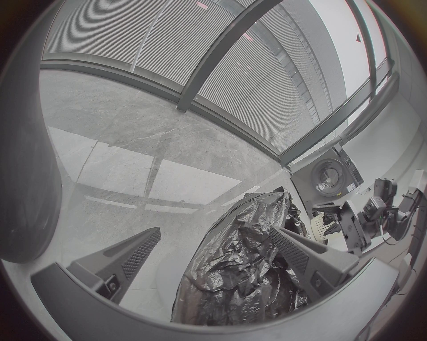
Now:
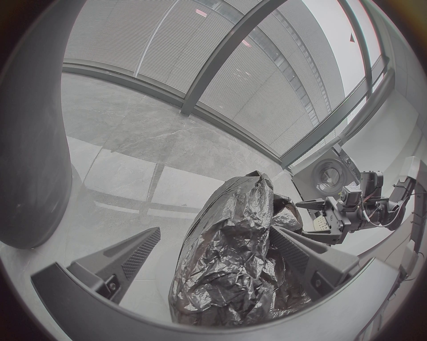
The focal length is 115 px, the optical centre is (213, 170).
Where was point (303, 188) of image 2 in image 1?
[301, 186]
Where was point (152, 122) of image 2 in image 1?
[145, 121]
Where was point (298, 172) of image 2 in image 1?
[297, 171]
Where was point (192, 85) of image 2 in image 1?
[189, 79]
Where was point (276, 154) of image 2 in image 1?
[276, 152]
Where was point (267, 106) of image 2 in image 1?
[268, 102]
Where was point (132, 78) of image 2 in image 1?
[127, 72]
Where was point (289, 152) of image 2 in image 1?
[289, 150]
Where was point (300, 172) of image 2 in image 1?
[299, 171]
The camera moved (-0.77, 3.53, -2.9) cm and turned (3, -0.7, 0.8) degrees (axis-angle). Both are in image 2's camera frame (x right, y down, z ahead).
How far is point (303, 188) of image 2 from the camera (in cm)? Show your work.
In image 1: (301, 186)
Lens distortion: too large to triangulate
Depth: about 126.0 cm
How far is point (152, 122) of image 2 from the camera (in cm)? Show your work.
In image 1: (145, 121)
Lens distortion: too large to triangulate
Depth: about 49.6 cm
